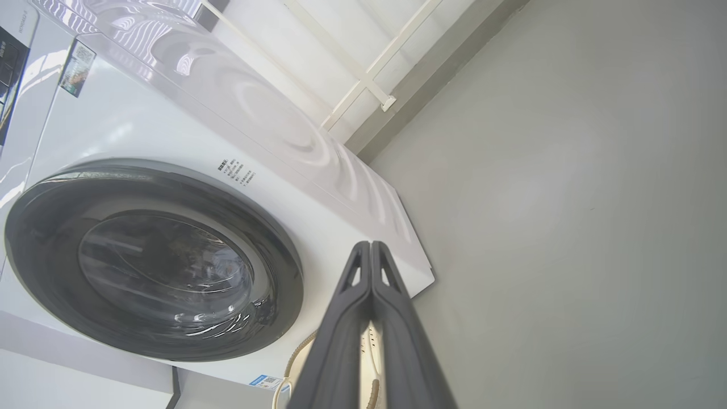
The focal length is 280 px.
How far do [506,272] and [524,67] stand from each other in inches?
26.34

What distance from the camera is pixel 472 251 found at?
2.052ft

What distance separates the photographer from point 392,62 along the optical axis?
131.1 cm

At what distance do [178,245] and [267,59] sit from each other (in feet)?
3.367

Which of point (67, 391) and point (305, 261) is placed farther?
point (67, 391)

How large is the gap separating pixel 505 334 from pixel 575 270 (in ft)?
0.514

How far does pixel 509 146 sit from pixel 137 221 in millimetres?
832

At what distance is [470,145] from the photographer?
827 millimetres

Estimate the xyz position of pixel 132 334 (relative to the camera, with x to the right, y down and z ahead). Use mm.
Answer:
(-484, 231, 579)

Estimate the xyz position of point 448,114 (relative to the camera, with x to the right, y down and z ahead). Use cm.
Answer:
(31.8, -40.9, 101.5)

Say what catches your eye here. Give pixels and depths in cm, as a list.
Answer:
- white railing (365, 79): 125.1 cm

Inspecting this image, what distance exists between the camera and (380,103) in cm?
135.0

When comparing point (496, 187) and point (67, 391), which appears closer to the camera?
point (496, 187)

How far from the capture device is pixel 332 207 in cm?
49.4

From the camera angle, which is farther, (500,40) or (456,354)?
(500,40)

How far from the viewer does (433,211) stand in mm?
799

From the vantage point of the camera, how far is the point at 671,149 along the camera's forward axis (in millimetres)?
422

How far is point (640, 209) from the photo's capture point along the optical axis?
418 mm
